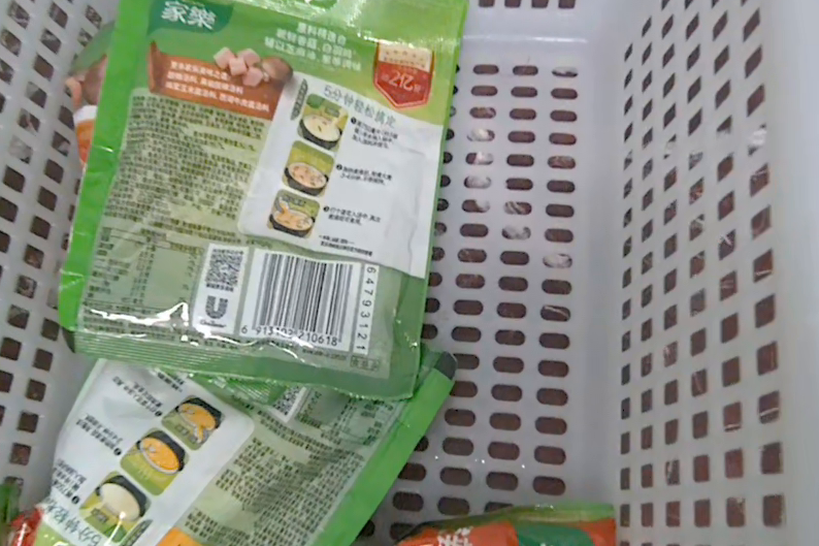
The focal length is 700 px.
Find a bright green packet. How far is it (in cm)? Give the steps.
Pixel: (246, 262)
Opposite edges: (94, 129), (437, 198)
Apparent size = sqrt((437 - 94)^2 + (198 - 129)^2) = 350 px
Real size ≈ 12.4 cm
Depth = focal length * real size / apparent size = 700 * 12.4 / 350 = 24.8 cm
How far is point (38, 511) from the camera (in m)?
0.22
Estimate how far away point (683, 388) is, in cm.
19.2
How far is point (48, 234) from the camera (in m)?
0.25
